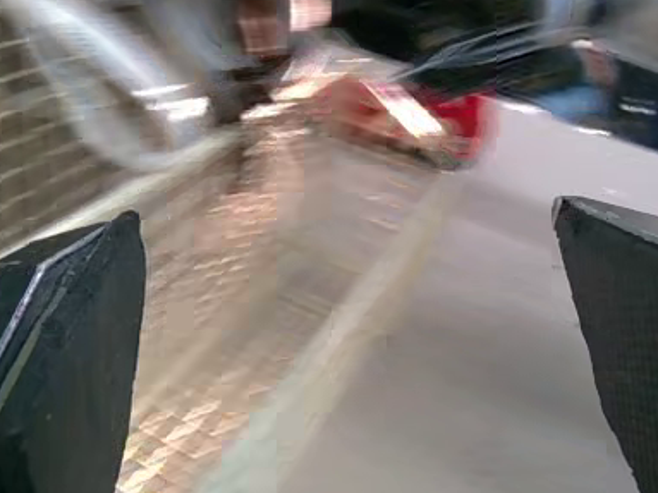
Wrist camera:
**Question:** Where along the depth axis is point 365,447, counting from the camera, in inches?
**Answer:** 11.9 in

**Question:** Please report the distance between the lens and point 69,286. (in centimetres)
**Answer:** 7.1 cm

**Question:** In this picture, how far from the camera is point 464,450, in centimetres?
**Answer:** 31.4 cm

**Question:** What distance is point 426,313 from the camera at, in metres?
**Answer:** 0.389 m

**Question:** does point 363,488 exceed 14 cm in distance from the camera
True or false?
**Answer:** true

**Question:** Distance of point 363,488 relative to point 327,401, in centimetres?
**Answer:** 4.6 cm

